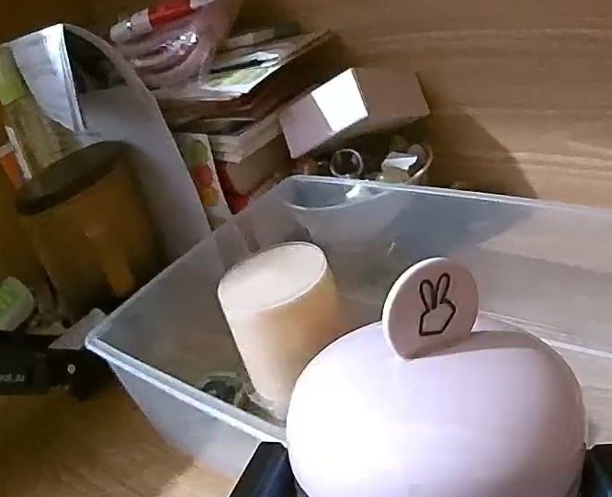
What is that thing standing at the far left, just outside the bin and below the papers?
It's a brown, see-through container with a dark lid.

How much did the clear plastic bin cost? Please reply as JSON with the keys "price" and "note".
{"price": null, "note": "The photo doesn't show what the bin cost, so I can't tell."}

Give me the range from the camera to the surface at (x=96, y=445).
0.302 meters

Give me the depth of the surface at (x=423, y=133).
0.396 meters

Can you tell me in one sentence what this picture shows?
A rounded pale pink object with a hand-sign tab on top is at the front, with a clear plastic bin holding a cream-coloured cylinder behind it and a clutter of boxes, papers and containers beyond.

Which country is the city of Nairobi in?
Nairobi is in Kenya.

